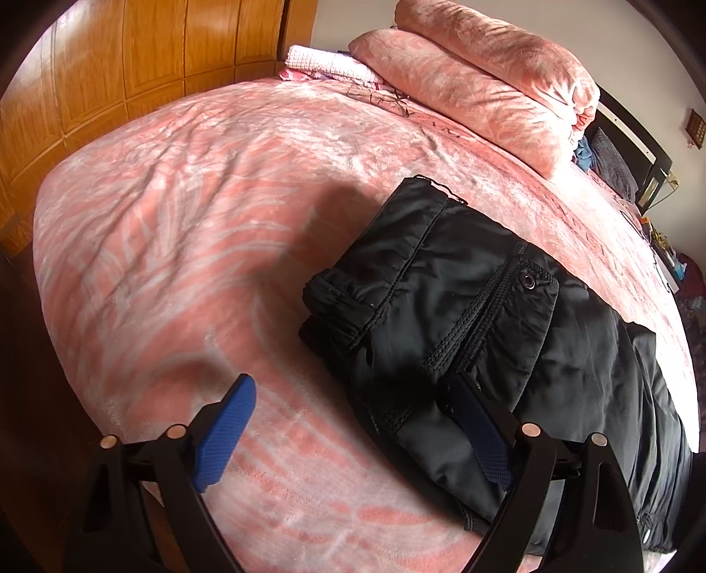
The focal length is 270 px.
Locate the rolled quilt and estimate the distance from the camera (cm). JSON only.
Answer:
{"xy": [485, 88], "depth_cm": 41.0}

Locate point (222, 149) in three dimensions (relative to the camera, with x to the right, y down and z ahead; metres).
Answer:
(-0.143, -0.165, 0.240)

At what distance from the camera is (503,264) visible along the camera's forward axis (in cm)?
15.0

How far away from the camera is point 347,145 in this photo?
11.39 inches

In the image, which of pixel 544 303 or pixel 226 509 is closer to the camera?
pixel 226 509

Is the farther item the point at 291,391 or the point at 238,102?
the point at 238,102

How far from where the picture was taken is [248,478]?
9.5 centimetres

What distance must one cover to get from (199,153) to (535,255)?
0.332m

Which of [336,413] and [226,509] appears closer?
[226,509]

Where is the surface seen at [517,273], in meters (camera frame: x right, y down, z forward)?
(0.104, -0.017, 0.147)

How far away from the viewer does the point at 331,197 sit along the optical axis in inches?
8.64

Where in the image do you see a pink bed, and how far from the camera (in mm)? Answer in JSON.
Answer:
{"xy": [198, 229], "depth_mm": 172}

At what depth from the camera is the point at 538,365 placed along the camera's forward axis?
11.8 cm

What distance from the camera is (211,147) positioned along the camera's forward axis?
242mm

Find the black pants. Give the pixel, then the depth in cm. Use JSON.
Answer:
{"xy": [463, 318], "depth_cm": 13.3}

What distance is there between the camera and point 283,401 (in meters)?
0.124

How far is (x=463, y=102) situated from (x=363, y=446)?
0.654m

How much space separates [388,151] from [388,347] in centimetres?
27.9

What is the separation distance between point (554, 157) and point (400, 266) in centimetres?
57.4

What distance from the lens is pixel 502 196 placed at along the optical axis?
1.001ft
